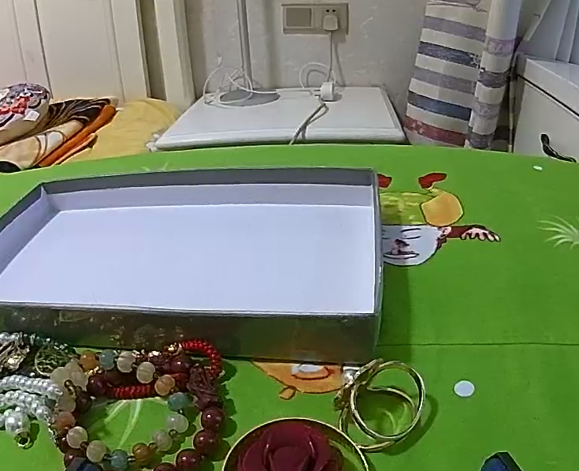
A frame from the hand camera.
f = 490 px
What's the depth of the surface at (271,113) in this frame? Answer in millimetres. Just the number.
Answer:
1135
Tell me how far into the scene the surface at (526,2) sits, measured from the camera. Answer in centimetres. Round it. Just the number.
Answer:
69
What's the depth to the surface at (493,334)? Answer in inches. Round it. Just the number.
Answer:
10
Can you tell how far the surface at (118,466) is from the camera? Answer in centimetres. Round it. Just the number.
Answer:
18
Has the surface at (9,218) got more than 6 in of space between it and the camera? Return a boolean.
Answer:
True
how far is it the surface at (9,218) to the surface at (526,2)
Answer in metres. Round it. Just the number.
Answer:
0.81
